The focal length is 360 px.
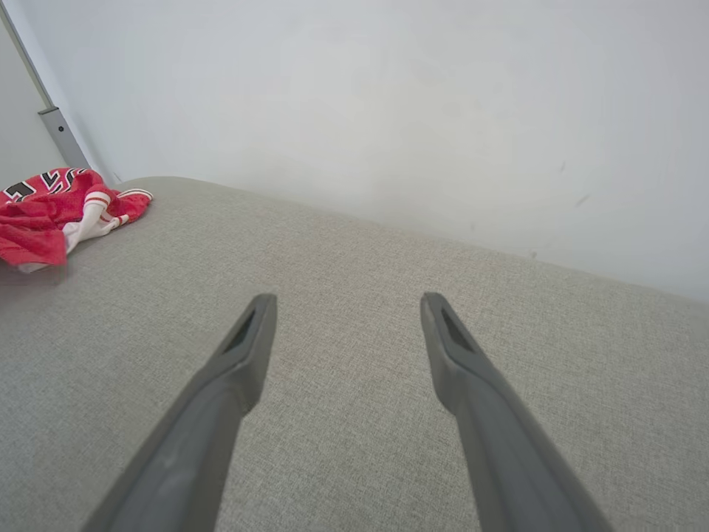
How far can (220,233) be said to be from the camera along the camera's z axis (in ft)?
1.255

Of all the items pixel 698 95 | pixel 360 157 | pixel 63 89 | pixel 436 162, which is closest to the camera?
pixel 698 95

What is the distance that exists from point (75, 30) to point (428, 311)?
91.4cm

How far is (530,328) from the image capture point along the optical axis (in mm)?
262

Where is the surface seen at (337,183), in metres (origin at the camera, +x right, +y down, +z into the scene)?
(-0.028, -0.132, 0.580)

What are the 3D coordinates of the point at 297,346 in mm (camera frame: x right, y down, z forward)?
(-40, 56, 254)

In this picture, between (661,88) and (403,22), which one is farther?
(403,22)

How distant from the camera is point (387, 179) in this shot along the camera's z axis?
52.8cm

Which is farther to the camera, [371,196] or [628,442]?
[371,196]

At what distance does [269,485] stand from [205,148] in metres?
0.645

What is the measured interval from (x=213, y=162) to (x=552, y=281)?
62.7cm

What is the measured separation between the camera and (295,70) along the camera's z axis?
49.8cm

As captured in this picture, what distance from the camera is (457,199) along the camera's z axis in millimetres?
493

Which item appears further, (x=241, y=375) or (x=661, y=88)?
(x=661, y=88)

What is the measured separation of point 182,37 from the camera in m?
0.558

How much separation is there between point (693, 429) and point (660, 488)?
4.9cm

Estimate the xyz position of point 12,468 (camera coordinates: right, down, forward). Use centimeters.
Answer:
(-20.5, 12.2, 20.9)

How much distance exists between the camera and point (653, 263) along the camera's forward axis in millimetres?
413

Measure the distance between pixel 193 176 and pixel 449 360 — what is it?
79.1cm

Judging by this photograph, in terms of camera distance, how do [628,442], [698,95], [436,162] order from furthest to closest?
[436,162] → [698,95] → [628,442]

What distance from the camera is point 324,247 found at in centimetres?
35.4

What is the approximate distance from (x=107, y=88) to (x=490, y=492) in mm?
935

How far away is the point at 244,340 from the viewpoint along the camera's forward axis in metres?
0.088
